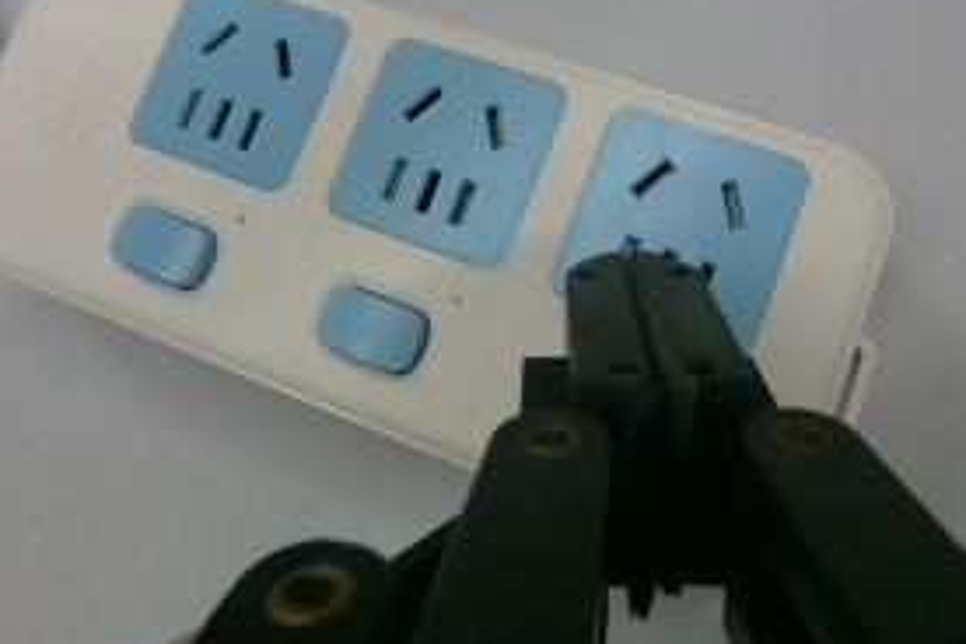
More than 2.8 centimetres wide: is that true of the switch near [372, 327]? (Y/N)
N
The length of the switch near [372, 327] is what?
about 1.9 centimetres
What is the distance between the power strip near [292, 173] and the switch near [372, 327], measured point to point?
about 3.2 centimetres
